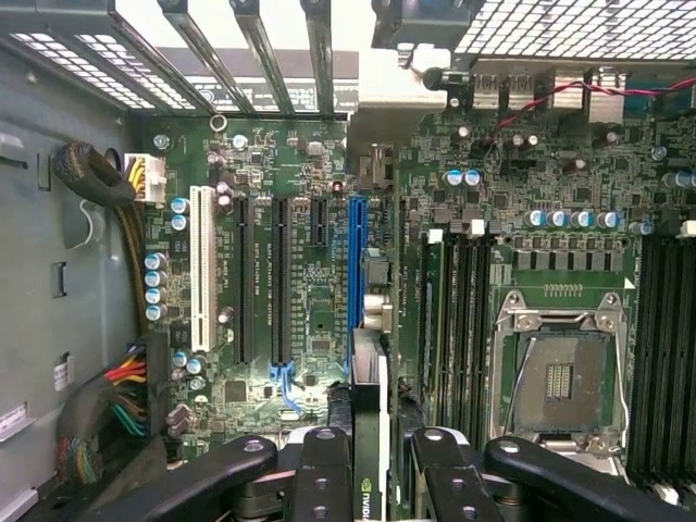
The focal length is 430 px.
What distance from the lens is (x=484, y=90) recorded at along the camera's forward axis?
0.701 ft

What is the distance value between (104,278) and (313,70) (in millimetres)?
139

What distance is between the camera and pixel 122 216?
214mm

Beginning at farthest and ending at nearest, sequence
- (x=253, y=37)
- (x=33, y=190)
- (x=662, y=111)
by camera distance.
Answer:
(x=662, y=111), (x=33, y=190), (x=253, y=37)

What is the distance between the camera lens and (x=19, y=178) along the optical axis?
0.496ft

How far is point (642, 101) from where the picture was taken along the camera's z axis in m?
0.226

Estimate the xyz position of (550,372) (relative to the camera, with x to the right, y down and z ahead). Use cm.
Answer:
(11.5, 6.0, 24.1)

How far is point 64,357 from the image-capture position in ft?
0.584

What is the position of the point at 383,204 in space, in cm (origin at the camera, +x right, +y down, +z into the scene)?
(2.0, -3.3, 23.4)

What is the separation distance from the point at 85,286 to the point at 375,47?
15.9 centimetres

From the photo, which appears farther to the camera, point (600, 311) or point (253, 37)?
point (600, 311)

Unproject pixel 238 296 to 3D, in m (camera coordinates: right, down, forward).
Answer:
(-0.059, 0.017, 0.233)

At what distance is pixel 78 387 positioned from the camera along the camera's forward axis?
187 millimetres

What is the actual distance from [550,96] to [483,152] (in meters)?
0.041

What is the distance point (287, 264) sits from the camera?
23.2 centimetres

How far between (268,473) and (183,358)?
15.3 cm

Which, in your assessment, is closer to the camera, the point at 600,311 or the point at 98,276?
the point at 98,276

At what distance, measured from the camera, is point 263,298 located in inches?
9.23

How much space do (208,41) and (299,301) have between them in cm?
13.5

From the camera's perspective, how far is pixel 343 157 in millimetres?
230

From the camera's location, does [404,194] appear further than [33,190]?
Yes

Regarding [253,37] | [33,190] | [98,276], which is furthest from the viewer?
[98,276]

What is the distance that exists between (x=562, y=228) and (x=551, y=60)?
0.088 meters
